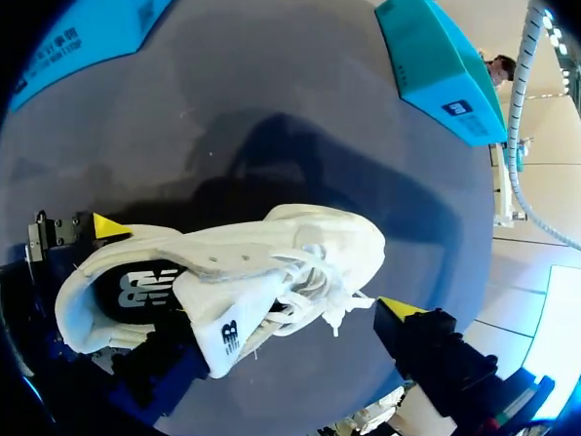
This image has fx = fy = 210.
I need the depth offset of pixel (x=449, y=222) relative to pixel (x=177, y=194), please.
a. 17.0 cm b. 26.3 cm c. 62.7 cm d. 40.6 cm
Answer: a
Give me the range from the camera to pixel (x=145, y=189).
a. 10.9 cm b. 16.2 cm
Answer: b
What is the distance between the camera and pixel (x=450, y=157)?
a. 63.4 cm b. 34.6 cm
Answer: b
